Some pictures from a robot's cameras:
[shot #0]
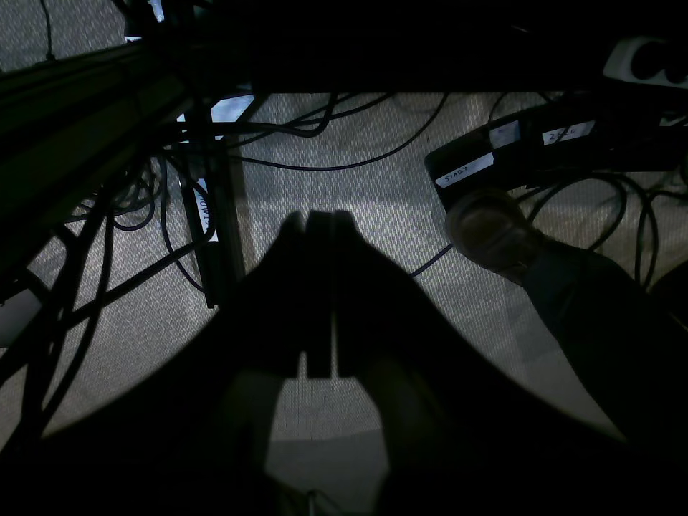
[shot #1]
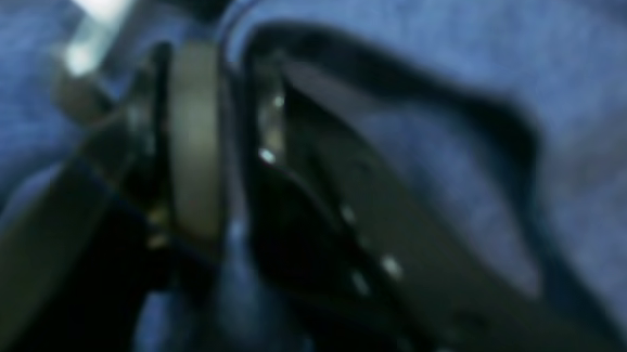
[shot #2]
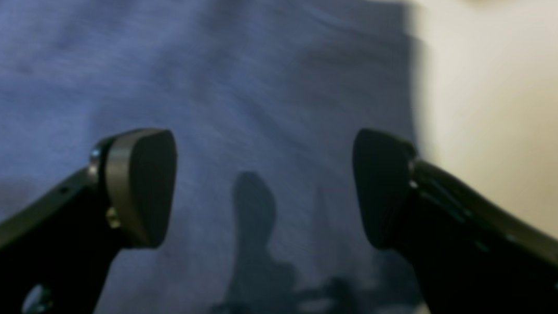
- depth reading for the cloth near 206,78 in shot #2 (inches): 8.9
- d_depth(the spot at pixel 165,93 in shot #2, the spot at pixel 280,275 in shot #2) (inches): 1.3
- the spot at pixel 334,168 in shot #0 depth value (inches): 23.3
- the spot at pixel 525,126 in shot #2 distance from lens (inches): 6.9
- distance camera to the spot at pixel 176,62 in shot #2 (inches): 9.0
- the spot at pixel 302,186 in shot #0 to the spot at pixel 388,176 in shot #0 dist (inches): 5.2
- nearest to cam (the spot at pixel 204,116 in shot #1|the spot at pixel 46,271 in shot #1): spot at pixel 46,271 in shot #1
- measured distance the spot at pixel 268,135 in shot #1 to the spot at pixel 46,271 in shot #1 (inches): 1.5
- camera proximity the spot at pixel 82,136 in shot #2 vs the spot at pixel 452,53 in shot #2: spot at pixel 452,53 in shot #2
